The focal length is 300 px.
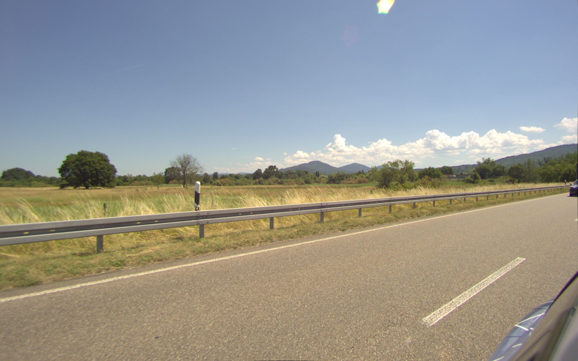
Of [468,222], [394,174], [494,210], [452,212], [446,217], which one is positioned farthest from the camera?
[394,174]

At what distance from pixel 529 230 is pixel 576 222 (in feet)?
10.2

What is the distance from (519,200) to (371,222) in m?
16.1

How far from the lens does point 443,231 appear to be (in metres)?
8.36

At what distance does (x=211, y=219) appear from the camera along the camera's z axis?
22.3 feet

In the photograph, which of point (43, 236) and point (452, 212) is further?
point (452, 212)

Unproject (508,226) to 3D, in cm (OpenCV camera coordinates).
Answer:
(685, 146, 919)

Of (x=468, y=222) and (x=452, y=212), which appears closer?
(x=468, y=222)

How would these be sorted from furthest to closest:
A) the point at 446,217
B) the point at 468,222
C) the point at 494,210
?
1. the point at 494,210
2. the point at 446,217
3. the point at 468,222

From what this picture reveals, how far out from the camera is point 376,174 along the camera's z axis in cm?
5635

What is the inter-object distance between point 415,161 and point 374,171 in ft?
24.9

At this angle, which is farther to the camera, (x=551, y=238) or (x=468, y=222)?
(x=468, y=222)

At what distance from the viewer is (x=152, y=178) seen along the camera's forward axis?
79622 millimetres

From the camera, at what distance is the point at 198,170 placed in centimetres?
7888

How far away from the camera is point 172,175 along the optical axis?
7668cm

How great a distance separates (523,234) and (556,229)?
5.23ft

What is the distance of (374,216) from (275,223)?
3532 millimetres

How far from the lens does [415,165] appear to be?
53.3 meters

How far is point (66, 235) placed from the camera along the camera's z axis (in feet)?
16.7

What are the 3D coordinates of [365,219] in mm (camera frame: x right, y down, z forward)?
(2674, 1344, 9911)

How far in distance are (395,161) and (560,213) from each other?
139ft

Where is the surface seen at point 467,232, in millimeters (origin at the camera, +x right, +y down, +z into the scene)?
(4994, 1460, 8189)

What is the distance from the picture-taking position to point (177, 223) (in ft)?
20.7
